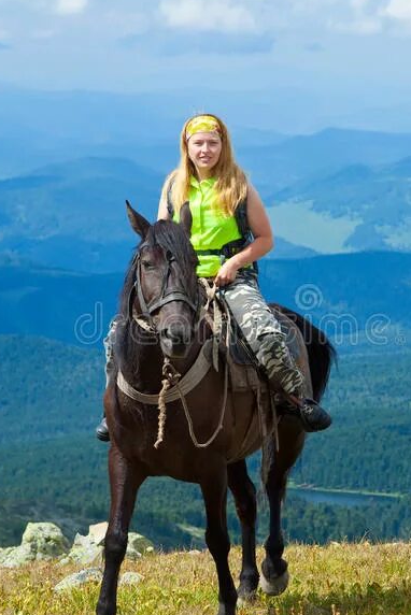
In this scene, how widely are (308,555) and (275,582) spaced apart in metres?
3.46

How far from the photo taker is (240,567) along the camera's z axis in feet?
52.6

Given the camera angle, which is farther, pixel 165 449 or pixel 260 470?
pixel 260 470

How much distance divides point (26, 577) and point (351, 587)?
5.31 meters

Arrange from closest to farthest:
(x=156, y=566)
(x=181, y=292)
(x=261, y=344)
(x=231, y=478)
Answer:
(x=181, y=292)
(x=261, y=344)
(x=231, y=478)
(x=156, y=566)

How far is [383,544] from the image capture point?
1766 centimetres

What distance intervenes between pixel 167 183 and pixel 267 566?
4.83 m

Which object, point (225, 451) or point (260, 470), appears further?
point (260, 470)

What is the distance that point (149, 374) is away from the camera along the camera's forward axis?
10.5m

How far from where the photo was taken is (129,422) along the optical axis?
10913mm

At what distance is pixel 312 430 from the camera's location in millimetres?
13518

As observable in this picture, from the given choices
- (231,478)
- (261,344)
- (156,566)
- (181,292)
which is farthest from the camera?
(156,566)

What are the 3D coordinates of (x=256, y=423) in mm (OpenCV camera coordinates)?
(581, 1313, 12340)

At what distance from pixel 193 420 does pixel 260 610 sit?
2.90m

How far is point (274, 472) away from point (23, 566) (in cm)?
588

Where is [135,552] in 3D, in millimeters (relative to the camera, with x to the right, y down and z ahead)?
(-1260, 4382, 19508)

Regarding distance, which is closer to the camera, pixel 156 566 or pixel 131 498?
pixel 131 498

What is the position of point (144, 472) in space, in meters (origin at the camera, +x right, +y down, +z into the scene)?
(-0.62, 1.69, 11.17)

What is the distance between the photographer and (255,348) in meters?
11.8

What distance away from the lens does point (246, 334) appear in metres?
11.8

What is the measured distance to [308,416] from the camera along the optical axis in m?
12.6

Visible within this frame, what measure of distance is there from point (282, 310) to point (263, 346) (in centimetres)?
256

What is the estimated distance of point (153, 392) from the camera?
10.6 m
